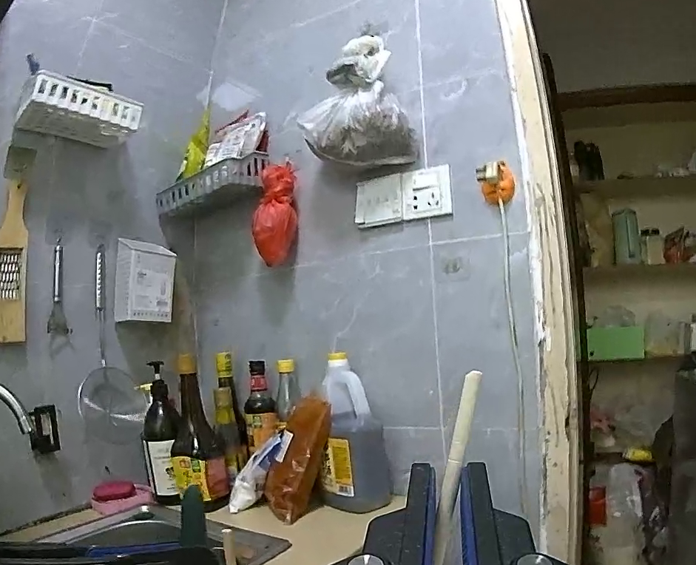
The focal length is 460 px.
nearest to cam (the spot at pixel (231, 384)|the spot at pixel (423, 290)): The spot at pixel (423, 290)
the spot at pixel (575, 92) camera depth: 1769 mm
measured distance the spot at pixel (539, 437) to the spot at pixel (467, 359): 166 mm
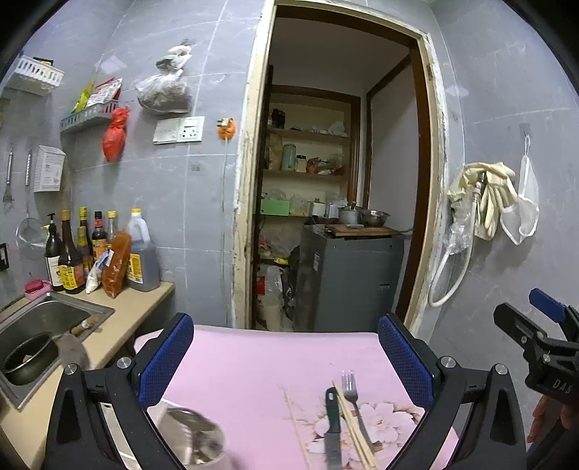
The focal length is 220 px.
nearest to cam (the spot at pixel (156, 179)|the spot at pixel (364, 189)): The spot at pixel (156, 179)
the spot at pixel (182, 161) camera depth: 600 mm
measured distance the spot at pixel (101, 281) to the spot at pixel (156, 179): 382 mm
